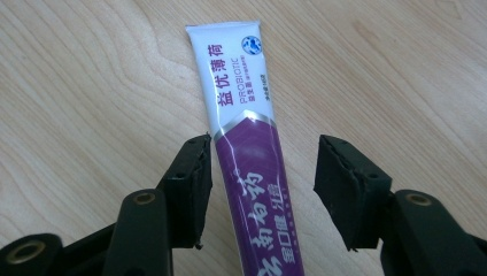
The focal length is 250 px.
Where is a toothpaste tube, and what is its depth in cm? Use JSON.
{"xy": [227, 46], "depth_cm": 14.4}
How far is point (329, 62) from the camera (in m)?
0.160
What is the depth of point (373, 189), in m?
0.069
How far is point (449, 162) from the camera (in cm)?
15.3
